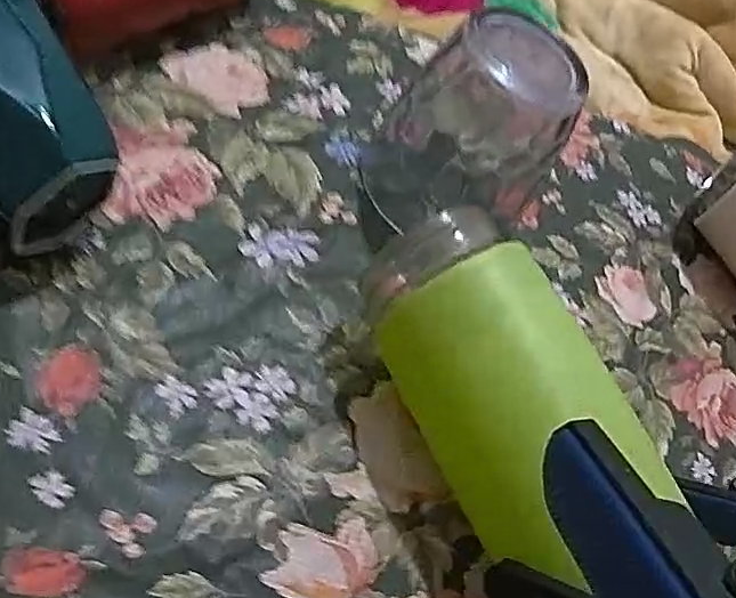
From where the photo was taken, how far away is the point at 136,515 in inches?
7.70

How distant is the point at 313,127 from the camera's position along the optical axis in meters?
0.30

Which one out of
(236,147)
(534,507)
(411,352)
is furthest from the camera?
(236,147)

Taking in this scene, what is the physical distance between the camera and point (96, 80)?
0.903 feet

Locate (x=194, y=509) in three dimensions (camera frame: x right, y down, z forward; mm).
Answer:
(-51, 65, 203)

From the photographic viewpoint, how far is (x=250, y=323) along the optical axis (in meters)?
0.24

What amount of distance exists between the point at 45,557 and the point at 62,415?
0.151 feet

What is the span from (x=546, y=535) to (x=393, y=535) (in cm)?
5.4

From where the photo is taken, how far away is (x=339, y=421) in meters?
0.24

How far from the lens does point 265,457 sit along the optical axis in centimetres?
22.1

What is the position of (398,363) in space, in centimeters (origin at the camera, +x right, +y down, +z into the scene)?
(1.0, 2.0, 22.2)

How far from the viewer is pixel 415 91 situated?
0.868ft

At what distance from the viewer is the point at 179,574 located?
0.19 metres

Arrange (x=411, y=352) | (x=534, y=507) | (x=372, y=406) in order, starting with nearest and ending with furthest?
(x=534, y=507) < (x=411, y=352) < (x=372, y=406)

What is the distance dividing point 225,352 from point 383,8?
38.6 centimetres

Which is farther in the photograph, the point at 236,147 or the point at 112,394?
the point at 236,147

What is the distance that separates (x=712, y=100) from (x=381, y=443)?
0.60 metres

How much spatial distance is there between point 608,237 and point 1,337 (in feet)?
0.91

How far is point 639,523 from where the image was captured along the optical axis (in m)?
0.09

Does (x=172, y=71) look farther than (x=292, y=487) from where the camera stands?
Yes

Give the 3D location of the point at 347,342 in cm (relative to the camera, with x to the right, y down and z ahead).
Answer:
(-0.7, 1.6, 25.3)

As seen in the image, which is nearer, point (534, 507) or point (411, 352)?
point (534, 507)

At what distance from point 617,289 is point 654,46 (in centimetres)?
44.5
